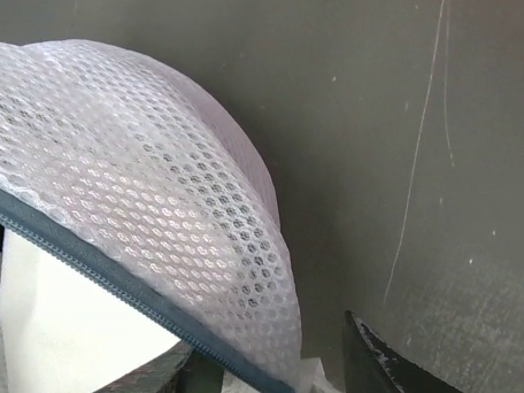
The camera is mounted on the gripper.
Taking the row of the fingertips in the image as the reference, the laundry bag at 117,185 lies above it.
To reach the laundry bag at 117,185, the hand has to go left.
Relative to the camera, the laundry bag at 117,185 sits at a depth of 3.9 inches.
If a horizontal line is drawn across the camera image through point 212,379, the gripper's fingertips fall above it.
